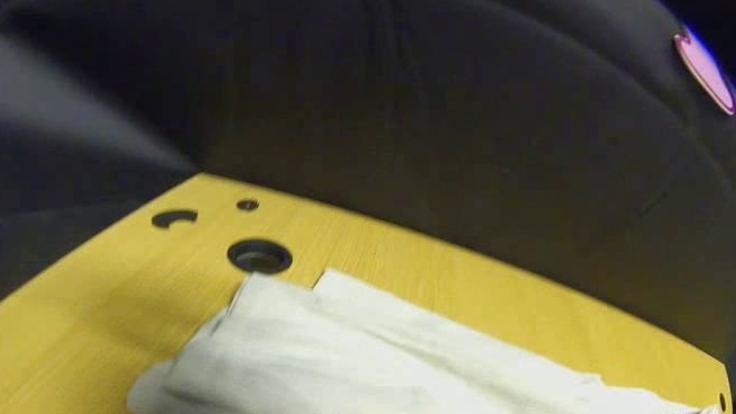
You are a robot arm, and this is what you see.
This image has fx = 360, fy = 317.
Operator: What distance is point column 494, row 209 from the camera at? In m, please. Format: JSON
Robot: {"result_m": 0.317}
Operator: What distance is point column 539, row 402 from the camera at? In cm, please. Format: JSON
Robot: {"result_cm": 18.0}
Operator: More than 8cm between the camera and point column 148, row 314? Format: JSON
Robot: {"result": true}
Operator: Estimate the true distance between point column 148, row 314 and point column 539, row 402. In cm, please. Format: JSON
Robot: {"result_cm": 25.6}
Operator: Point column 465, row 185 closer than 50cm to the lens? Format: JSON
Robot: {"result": true}
